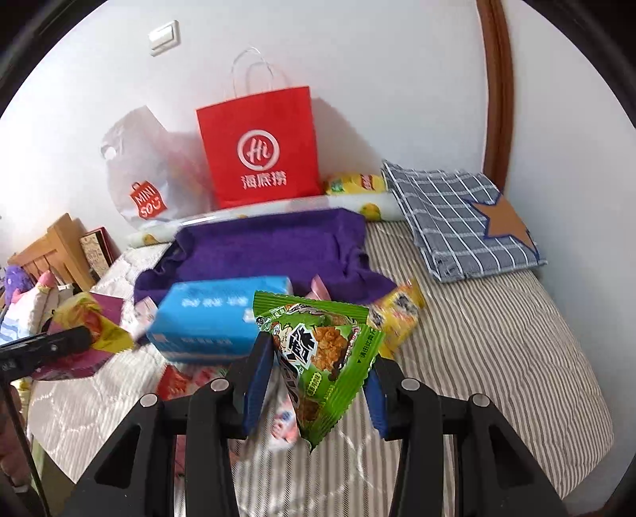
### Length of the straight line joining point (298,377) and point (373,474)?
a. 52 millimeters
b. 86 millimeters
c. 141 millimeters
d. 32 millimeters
c

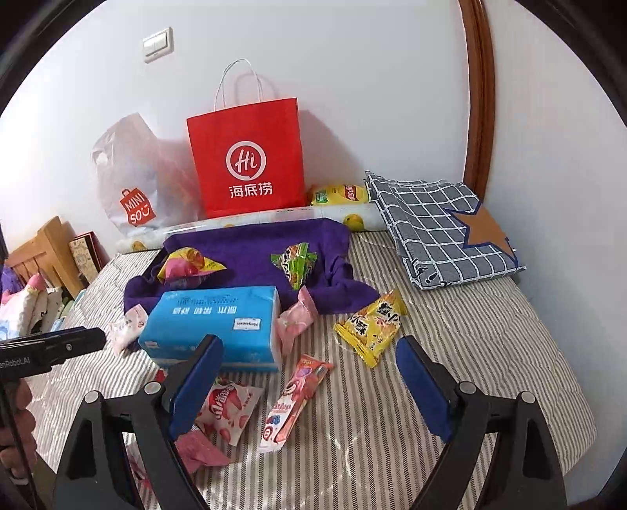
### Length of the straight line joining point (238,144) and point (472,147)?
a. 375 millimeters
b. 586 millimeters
b

